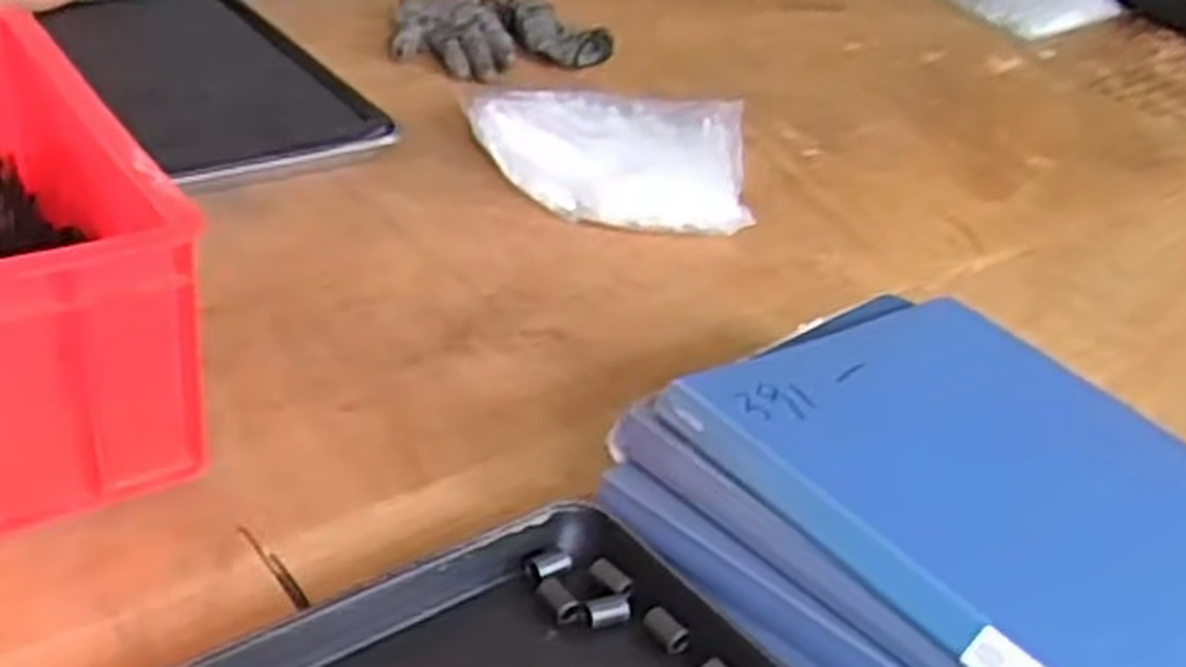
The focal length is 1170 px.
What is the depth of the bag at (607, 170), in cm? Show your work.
Endpoints: (470, 132), (743, 151)
True size ≈ 21.6 cm
Size in pixels = √((743 − 470)² + (151 − 132)²) = 274 px
Distance = focal length × true size ÷ size in pixels = 1170 × 21.6 ÷ 274 = 92.2 cm
